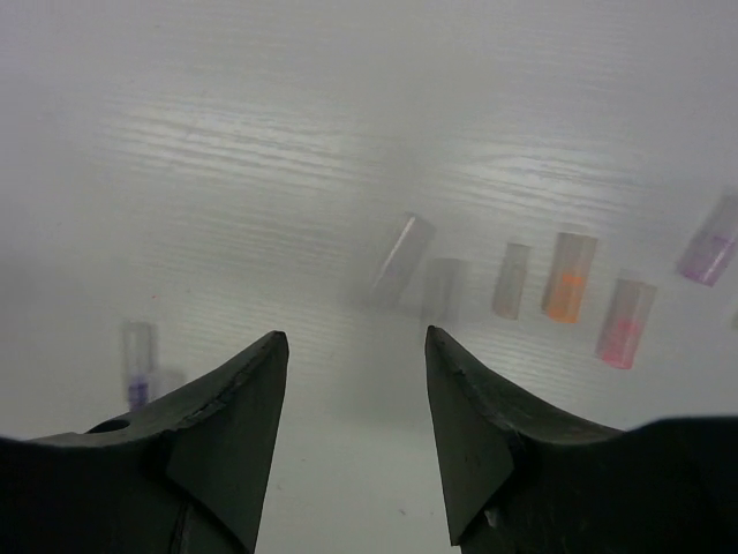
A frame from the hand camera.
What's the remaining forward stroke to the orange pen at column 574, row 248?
About 0.058 meters

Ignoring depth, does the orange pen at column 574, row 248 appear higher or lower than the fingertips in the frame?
Higher

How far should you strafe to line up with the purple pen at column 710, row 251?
0.154 meters to the right

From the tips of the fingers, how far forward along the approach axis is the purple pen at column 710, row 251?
About 0.054 meters

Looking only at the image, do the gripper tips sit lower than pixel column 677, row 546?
No

